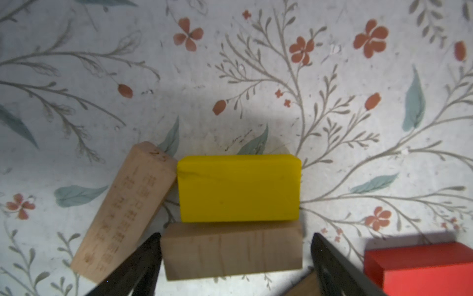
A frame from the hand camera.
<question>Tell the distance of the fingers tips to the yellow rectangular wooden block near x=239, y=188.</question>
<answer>About 35 mm.</answer>
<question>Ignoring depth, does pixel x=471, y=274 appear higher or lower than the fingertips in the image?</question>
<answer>Lower.</answer>
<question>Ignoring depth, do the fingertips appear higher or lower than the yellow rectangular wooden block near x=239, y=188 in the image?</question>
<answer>Lower.</answer>
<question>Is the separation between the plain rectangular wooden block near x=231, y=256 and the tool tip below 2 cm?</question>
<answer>Yes.</answer>
